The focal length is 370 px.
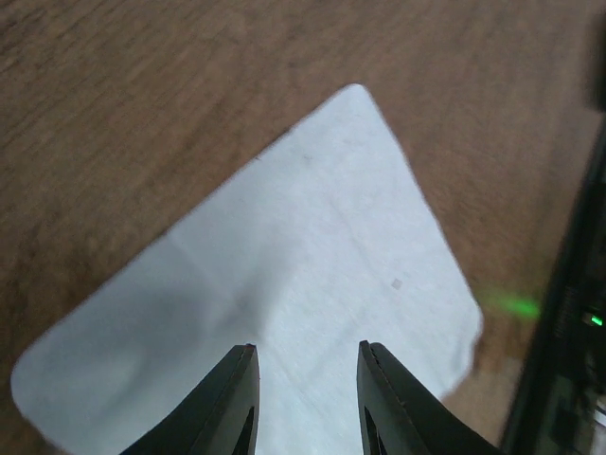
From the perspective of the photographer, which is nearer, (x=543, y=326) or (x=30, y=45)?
(x=30, y=45)

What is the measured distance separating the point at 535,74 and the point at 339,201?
0.16 metres

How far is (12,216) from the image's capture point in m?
0.08

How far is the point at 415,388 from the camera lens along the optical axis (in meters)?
0.07

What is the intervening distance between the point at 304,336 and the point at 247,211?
0.155 ft

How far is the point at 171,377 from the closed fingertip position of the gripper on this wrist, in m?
0.04

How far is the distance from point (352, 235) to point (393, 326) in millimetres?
43

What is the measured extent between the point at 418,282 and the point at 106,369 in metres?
0.12

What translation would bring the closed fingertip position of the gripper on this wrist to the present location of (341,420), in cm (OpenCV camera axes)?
(1.2, 3.6, 4.2)

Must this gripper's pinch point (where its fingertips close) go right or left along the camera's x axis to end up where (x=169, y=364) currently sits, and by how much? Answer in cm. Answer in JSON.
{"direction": "left", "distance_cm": 3.9}

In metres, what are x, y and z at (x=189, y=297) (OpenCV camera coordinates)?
(-0.033, 0.019, 0.105)

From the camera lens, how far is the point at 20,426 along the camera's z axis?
3.33 inches

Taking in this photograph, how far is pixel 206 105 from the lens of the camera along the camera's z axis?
0.351 feet

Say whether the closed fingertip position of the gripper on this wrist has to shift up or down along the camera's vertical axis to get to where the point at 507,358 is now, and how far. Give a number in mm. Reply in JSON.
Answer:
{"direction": "down", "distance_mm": 35}

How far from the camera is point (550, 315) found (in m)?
0.22

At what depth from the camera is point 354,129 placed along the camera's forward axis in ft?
0.45

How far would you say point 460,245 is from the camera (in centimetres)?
17.5

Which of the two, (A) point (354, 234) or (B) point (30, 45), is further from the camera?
(A) point (354, 234)

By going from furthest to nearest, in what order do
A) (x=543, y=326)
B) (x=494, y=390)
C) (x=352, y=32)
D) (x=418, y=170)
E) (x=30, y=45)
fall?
1. (x=543, y=326)
2. (x=494, y=390)
3. (x=418, y=170)
4. (x=352, y=32)
5. (x=30, y=45)

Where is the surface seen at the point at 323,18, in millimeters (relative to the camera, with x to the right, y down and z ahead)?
(6, -74, 129)

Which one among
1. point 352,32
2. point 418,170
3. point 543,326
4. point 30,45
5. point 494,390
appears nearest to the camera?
point 30,45

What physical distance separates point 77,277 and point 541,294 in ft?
0.78

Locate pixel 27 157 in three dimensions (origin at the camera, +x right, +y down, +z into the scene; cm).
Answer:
(-6.4, -1.7, 8.4)

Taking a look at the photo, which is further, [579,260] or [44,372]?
[579,260]

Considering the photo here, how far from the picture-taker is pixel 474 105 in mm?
179

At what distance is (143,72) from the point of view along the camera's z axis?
0.320ft
